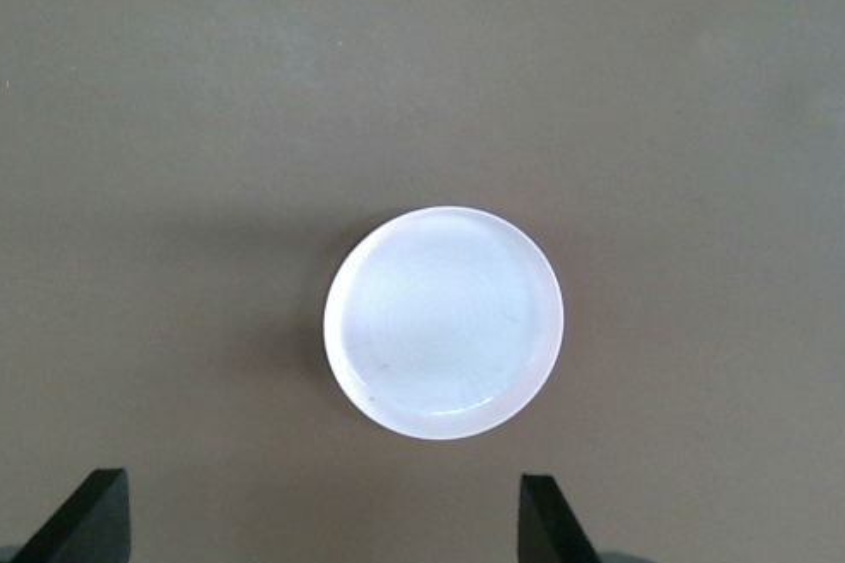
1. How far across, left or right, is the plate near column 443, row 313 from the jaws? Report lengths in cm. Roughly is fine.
7 cm right
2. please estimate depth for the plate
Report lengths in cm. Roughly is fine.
52 cm
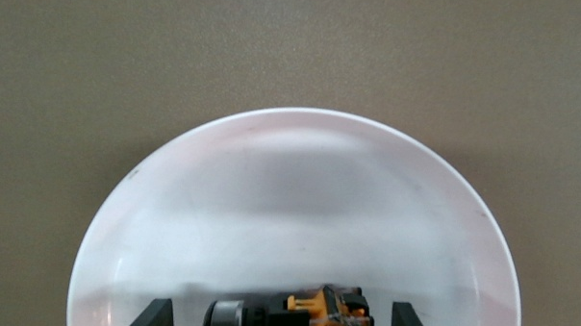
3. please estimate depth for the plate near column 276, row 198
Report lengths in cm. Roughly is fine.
16 cm
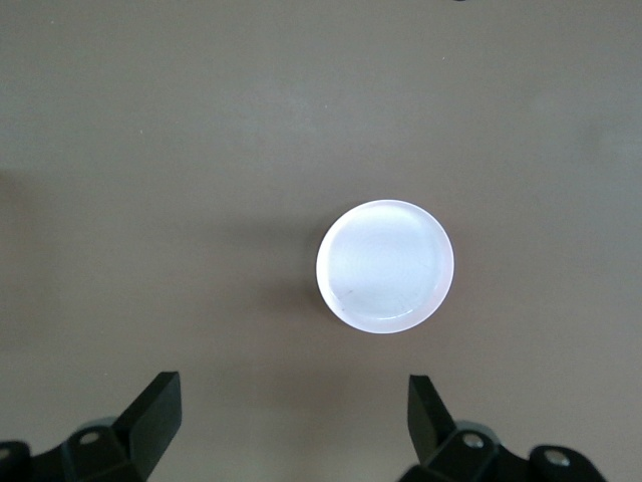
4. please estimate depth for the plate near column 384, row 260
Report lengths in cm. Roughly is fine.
54 cm
